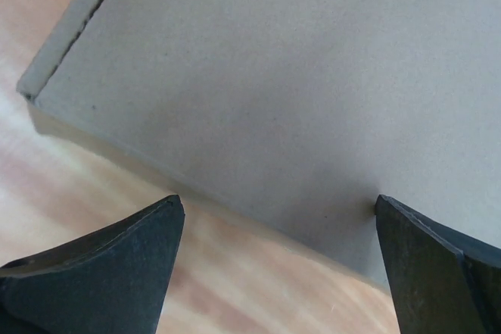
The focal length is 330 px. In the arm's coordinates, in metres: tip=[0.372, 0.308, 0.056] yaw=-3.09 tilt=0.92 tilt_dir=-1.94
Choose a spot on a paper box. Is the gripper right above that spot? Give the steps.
Paper box: pixel (301, 101)
Going straight down, the gripper lands at: (265, 206)
Gap right in the picture ≈ 0.009 m
Gap up in the picture ≈ 0.047 m
Picture right, in the arm's axes = (cos(yaw), sin(yaw)) = (cos(-3.09), sin(-3.09)) = (-0.999, -0.052)
Picture up, in the arm's axes = (-sin(yaw), cos(yaw)) = (0.052, -0.999)
Move = gap right × picture right + gap up × picture up = 0.009 × (-0.999, -0.052) + 0.047 × (0.052, -0.999) = (-0.007, -0.047) m
New position = tip + move = (0.372, 0.308) + (-0.007, -0.047) = (0.365, 0.261) m
Length of the move = √((-0.007)² + (-0.047)²) = 0.048 m
Lined up (within 0.02 m)? 0.048 ≥ 0.02, so no
